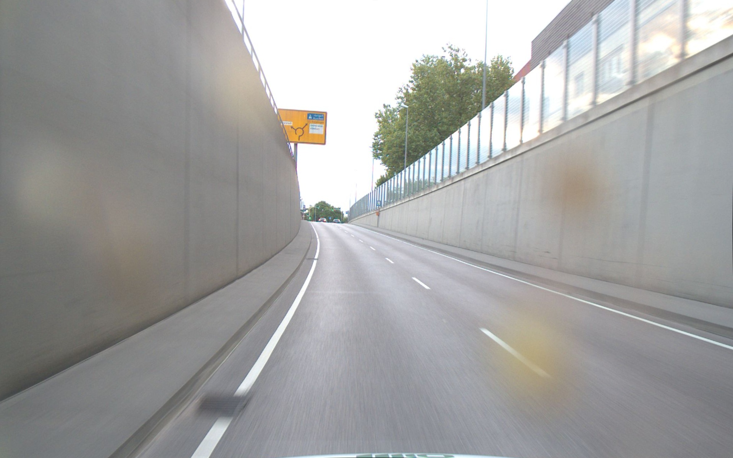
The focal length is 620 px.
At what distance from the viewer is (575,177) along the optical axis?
19.2m

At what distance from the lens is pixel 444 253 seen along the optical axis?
32.2 m

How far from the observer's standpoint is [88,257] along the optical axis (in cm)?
586

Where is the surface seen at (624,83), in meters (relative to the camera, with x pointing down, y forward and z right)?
(-3.72, 16.97, 6.93)

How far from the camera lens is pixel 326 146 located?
44.0 m

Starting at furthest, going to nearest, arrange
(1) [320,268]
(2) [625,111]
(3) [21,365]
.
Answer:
(1) [320,268], (2) [625,111], (3) [21,365]

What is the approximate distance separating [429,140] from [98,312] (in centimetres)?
6606

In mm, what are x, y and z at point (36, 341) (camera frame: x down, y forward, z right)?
(881, 4899, -2672)

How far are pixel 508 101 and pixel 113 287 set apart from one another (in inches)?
953

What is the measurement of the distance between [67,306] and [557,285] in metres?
13.4

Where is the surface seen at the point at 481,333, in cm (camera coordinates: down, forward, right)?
(156, 931, 164)

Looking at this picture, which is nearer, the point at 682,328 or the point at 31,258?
the point at 31,258

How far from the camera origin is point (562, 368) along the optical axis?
23.4 ft

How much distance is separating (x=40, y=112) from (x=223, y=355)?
124 inches

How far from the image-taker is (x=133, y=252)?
23.1ft

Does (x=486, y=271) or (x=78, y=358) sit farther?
(x=486, y=271)

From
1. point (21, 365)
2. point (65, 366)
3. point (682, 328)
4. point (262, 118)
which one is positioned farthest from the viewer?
point (262, 118)

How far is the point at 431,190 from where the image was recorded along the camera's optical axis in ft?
148

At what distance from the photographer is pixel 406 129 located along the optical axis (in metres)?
72.0

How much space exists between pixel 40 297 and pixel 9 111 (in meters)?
1.44

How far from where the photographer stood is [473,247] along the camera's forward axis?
31.5m

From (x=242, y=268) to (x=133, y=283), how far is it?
780 centimetres

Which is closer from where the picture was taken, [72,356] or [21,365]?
[21,365]
